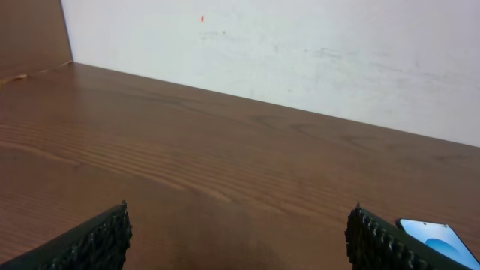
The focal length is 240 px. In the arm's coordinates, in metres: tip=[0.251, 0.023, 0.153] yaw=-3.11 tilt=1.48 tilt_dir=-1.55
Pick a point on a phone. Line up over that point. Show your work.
Phone: pixel (436, 235)
Where the gripper would land: below the image
Offset right in the image ≈ 0.281 m
Offset up in the image ≈ 0.139 m
Image right, in the arm's axes = (cos(yaw), sin(yaw)) = (cos(-3.11), sin(-3.11)) = (-1.000, -0.032)
Image up, in the arm's axes = (-sin(yaw), cos(yaw)) = (0.032, -1.000)
Move = offset right * image right + offset up * image up = 0.281 * (-1.000, -0.032) + 0.139 * (0.032, -1.000) = (-0.277, -0.148) m
Goal = tip + move = (0.251, 0.023) + (-0.277, -0.148) = (-0.026, -0.125) m
Length of the move = sqrt((-0.277)^2 + (-0.148)^2) = 0.314 m
Lined up before moving (within 0.02 m)? 0.314 >= 0.02, so no
